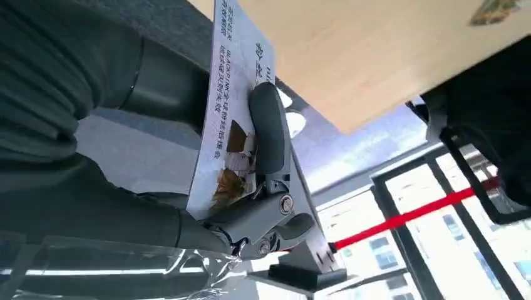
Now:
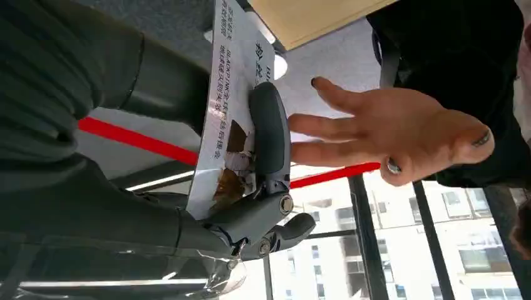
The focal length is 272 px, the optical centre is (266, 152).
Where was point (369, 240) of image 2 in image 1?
[424, 278]
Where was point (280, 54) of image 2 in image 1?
[297, 111]
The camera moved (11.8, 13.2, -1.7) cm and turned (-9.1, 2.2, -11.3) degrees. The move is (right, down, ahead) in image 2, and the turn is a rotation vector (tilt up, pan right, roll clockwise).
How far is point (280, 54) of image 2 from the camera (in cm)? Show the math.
In image 1: (297, 111)
Lens distortion: small
With the camera's turn undone = (297, 111) rotated by (9.1, -2.2, 11.3) degrees = (299, 72)
Shift in x = 299 − 280 = 19 px
Pixels from centre = 299 − 266 = 33 px
Depth = (focal length × move right − pixels from centre × move ahead) / shift = (272 × 11.8 − 33 × (-1.7)) / 19 = (3209.6 − (-56.1)) / 19 = 3265.7 / 19 = 171.9 cm
